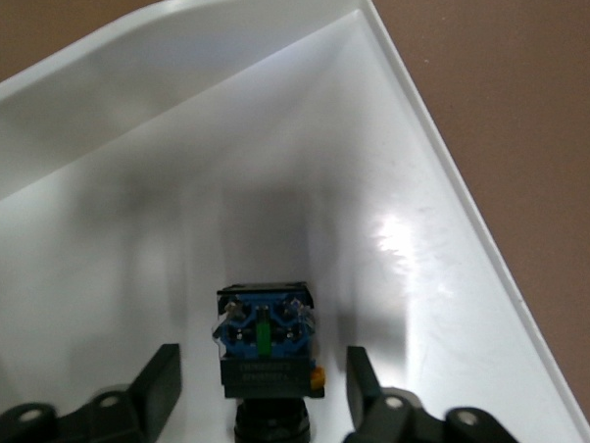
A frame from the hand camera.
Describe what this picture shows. A blue and black electrical switch component with a green part and a small orange tab sits between two black gripper fingers in a glossy white tray on a brown surface.
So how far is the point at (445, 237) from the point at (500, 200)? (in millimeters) About 94 millimeters.
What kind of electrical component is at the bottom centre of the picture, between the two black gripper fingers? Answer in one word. Switch
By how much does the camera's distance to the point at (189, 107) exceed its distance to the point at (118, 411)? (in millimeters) About 61 millimeters.
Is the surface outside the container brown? Yes, it is brown.
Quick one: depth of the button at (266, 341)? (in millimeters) About 138 millimeters.
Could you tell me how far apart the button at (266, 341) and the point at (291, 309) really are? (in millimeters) About 15 millimeters.
